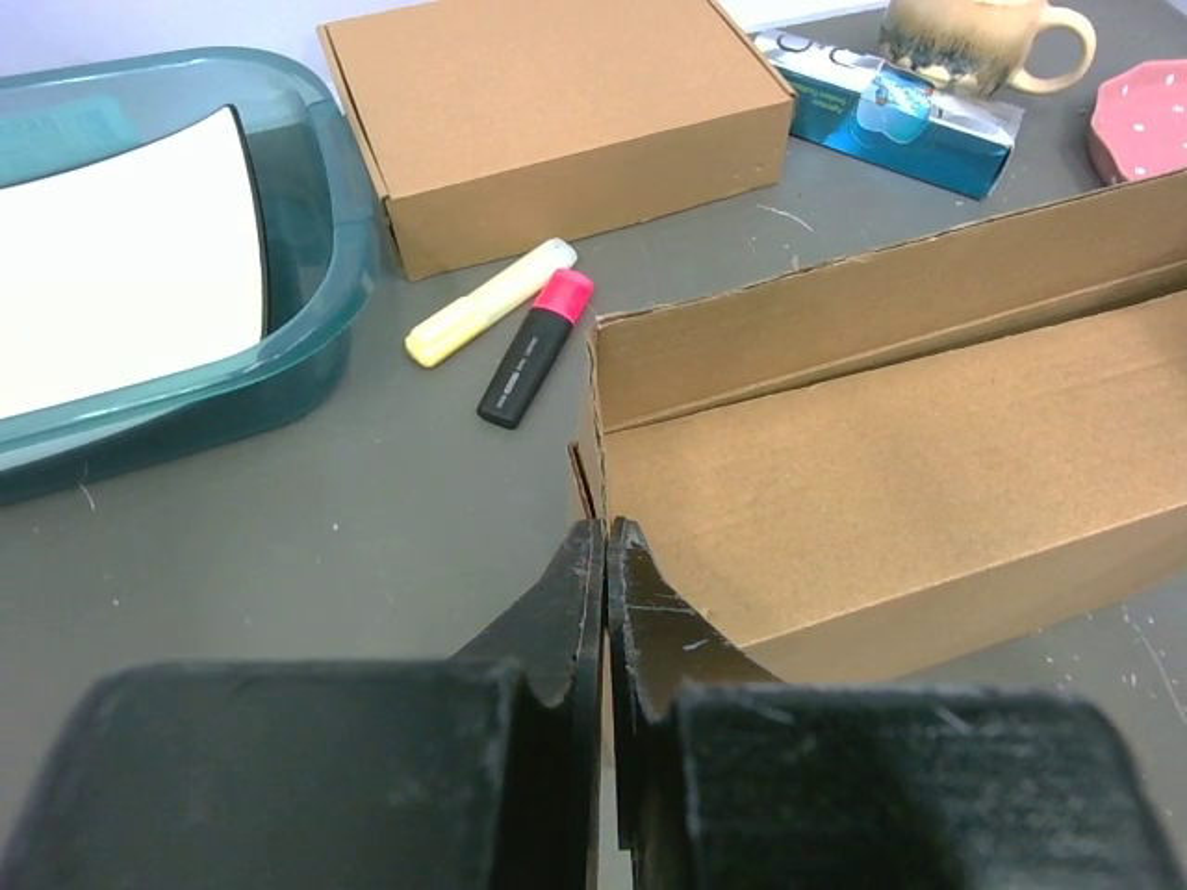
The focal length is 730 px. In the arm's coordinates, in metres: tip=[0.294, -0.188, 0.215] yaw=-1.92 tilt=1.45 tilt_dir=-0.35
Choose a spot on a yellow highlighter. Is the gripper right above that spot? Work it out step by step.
Yellow highlighter: pixel (472, 314)
Going straight down, the gripper lands at: (598, 738)
Gap right in the image ~ -0.074 m
Gap up in the image ~ 0.221 m
Image right, in the arm's axes = (cos(yaw), sin(yaw)) = (cos(-1.92), sin(-1.92)) = (-0.342, -0.940)
Image up, in the arm's axes = (-sin(yaw), cos(yaw)) = (0.940, -0.342)
Move = gap right * image right + gap up * image up = -0.074 * (-0.342, -0.940) + 0.221 * (0.940, -0.342) = (0.233, -0.006) m
New position = tip + move = (0.294, -0.188) + (0.233, -0.006) = (0.527, -0.194) m
Length of the move = sqrt(0.233**2 + (-0.006)**2) = 0.233 m
Lined up (within 0.02 m)? 0.233 >= 0.02, so no
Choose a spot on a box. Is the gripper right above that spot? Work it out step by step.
Box: pixel (516, 121)
Going straight down, the gripper lands at: (598, 738)
Gap right in the image ~ -0.053 m
Gap up in the image ~ 0.330 m
Image right, in the arm's axes = (cos(yaw), sin(yaw)) = (cos(-1.92), sin(-1.92)) = (-0.342, -0.940)
Image up, in the arm's axes = (-sin(yaw), cos(yaw)) = (0.940, -0.342)
Move = gap right * image right + gap up * image up = -0.053 * (-0.342, -0.940) + 0.330 * (0.940, -0.342) = (0.328, -0.063) m
New position = tip + move = (0.294, -0.188) + (0.328, -0.063) = (0.622, -0.251) m
Length of the move = sqrt(0.328**2 + (-0.063)**2) = 0.334 m
Lined up (within 0.02 m)? 0.334 >= 0.02, so no
